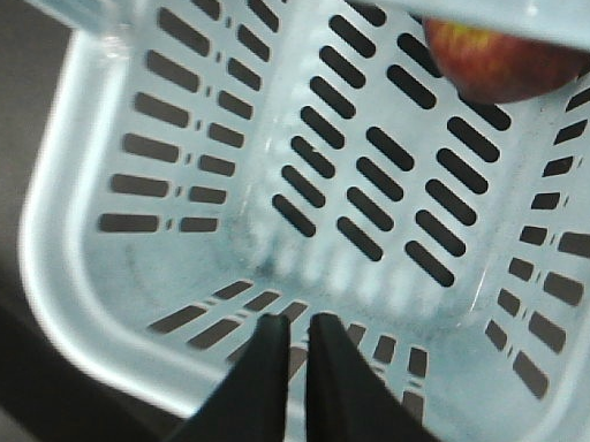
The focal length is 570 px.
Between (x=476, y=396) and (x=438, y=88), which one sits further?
(x=438, y=88)

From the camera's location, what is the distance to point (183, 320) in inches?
9.96

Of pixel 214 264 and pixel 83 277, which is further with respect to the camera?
pixel 214 264

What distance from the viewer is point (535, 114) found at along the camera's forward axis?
1.032 ft

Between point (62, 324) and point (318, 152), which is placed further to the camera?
point (318, 152)

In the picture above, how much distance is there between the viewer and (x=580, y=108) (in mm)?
277

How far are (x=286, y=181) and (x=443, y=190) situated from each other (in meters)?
0.090

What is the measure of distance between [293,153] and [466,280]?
12.2 cm

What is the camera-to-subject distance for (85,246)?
0.217m

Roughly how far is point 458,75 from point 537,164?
0.077 meters

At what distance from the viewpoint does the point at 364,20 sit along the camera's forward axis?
1.024 feet

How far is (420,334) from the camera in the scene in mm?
322

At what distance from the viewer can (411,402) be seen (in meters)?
0.237

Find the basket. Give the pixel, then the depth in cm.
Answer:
(62, 245), 21.3 cm

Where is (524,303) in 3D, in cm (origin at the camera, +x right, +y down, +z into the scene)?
(10.4, 3.7, 25.7)

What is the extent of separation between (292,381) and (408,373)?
7.0cm

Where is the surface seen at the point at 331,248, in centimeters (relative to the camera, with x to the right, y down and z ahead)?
(2.2, 1.6, 33.2)

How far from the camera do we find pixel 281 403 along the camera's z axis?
0.085m
